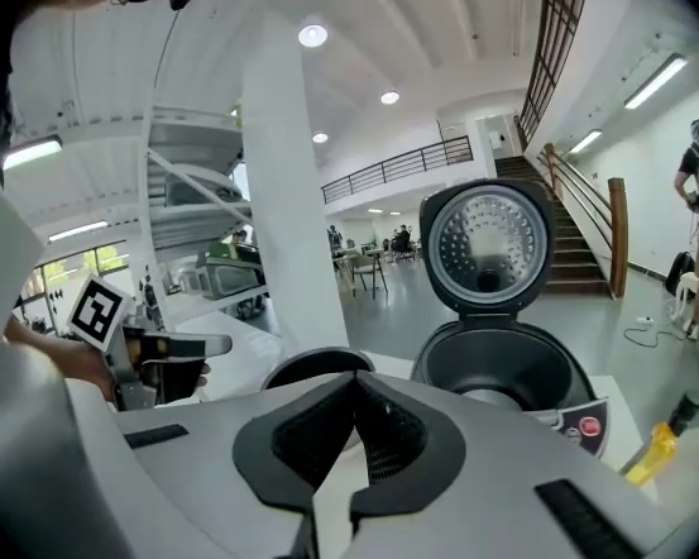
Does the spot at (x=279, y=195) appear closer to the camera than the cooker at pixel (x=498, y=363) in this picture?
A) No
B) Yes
A) No
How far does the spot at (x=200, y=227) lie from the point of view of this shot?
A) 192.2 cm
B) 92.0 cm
B) 92.0 cm
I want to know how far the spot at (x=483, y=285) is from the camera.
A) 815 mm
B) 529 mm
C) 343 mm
C) 343 mm
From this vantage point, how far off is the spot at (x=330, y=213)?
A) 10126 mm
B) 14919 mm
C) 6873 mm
C) 6873 mm
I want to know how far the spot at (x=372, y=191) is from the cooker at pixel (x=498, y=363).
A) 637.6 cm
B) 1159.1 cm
A) 637.6 cm
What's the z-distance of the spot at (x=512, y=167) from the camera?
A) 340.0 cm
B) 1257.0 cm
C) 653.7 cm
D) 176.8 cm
A) 340.0 cm
